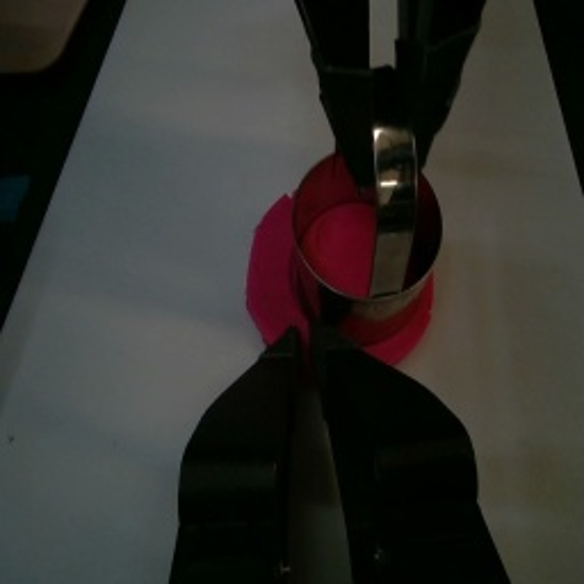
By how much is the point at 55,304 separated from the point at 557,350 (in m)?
0.215

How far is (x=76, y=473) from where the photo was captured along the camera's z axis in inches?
5.31

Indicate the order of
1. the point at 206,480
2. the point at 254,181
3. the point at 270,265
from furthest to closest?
the point at 254,181 → the point at 270,265 → the point at 206,480

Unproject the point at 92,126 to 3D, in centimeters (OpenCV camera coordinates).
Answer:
(-10.8, -6.8, 18.8)

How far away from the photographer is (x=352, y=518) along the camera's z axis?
0.104 m

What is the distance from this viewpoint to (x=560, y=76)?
0.191 m

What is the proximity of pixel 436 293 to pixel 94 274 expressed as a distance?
0.153m

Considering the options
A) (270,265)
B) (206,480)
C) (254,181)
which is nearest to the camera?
(206,480)

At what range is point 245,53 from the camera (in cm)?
20.4

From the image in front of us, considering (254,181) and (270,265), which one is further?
(254,181)

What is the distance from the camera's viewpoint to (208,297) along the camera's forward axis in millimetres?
157

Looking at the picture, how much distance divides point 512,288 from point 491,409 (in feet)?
0.141

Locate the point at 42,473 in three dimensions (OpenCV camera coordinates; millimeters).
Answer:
(-97, 51, 135)

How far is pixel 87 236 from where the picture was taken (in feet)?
0.552

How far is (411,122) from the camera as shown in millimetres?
106

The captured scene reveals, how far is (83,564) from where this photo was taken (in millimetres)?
125

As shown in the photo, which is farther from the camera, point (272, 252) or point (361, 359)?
point (272, 252)

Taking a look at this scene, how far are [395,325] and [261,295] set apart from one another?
0.165 feet

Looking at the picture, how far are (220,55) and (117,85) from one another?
0.192 ft

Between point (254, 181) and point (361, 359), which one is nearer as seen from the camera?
point (361, 359)

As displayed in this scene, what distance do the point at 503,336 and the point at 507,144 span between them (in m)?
0.079

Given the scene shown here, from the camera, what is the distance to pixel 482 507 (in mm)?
127

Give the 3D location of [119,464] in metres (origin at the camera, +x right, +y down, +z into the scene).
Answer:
(-0.067, 0.048, 0.136)
